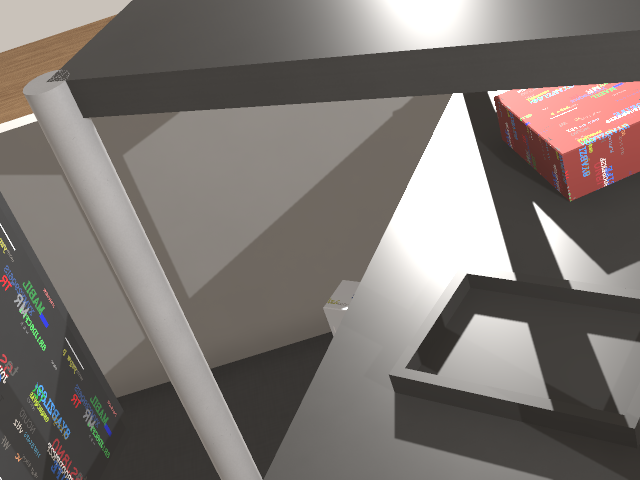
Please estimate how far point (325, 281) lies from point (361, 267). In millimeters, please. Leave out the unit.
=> 40
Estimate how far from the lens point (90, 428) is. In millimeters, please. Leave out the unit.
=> 854
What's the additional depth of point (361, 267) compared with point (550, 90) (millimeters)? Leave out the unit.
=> 316
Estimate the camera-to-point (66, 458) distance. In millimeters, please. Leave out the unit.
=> 820
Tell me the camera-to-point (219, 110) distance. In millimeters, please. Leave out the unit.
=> 925
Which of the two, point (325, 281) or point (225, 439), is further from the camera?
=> point (325, 281)
